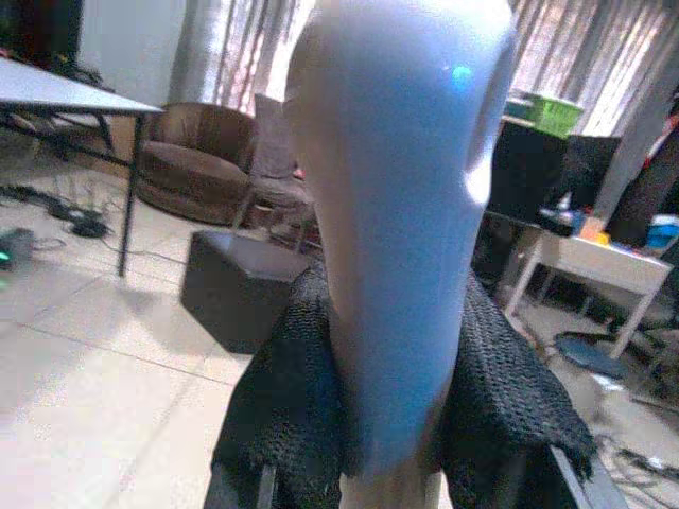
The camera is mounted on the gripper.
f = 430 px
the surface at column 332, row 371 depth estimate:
2.5 inches
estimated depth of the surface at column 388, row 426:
2.5 inches
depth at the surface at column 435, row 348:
2.3 inches
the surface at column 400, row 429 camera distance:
2.5 inches
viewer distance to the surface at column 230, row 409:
2.5 inches
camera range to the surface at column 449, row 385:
2.5 inches
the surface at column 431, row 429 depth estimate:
2.5 inches
